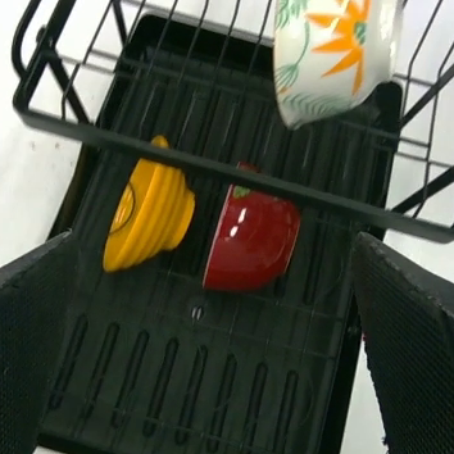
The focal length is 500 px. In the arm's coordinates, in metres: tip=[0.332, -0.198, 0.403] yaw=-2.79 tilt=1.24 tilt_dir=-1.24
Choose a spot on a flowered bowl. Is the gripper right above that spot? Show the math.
Flowered bowl: at (334, 21)
Spot straight below the gripper: (204, 356)
Gap right in the picture ≈ 0.061 m
Gap up in the picture ≈ 0.141 m
Picture right, in the arm's axes = (cos(yaw), sin(yaw)) = (cos(-2.79), sin(-2.79)) = (-0.939, -0.344)
Picture up, in the arm's axes = (-sin(yaw), cos(yaw)) = (0.344, -0.939)
Move = gap right × picture right + gap up × picture up = 0.061 × (-0.939, -0.344) + 0.141 × (0.344, -0.939) = (-0.009, -0.153) m
New position = tip + move = (0.332, -0.198) + (-0.009, -0.153) = (0.323, -0.351) m
Distance to move = √((-0.009)² + (-0.153)²) = 0.153 m
Lined up (within 0.02 m)? 0.153 ≥ 0.02, so no
